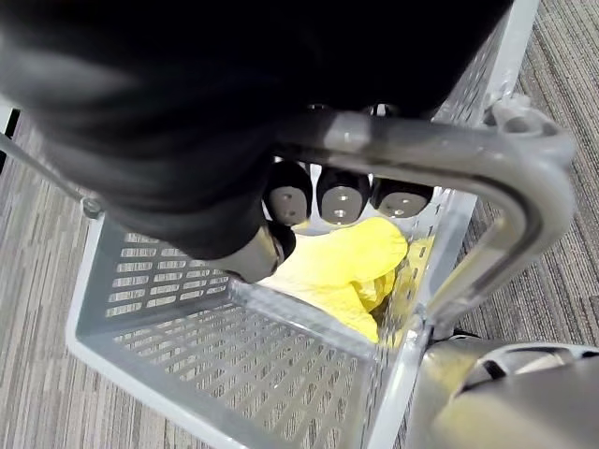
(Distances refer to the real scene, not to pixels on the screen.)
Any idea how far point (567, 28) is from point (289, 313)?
71.1 centimeters
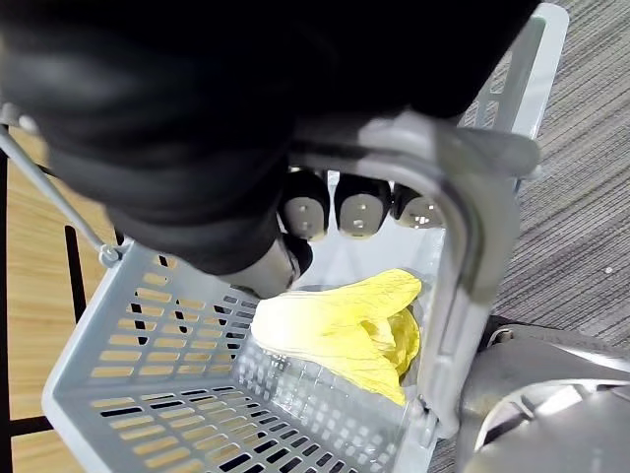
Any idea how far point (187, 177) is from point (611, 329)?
66.2 centimeters
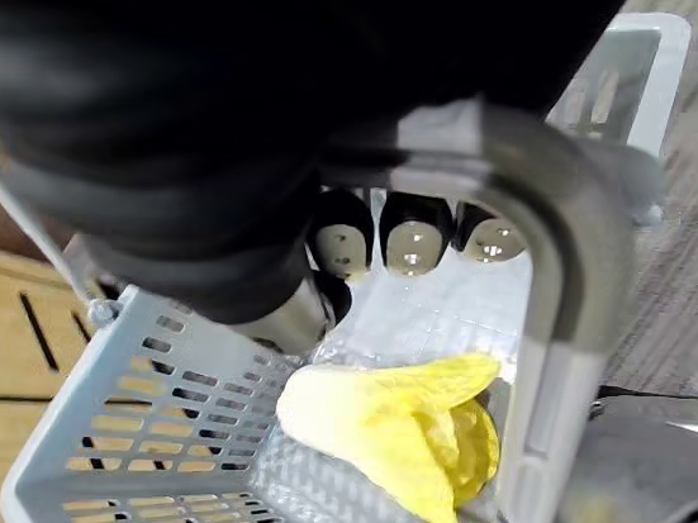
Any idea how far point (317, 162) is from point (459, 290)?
29.5 centimeters
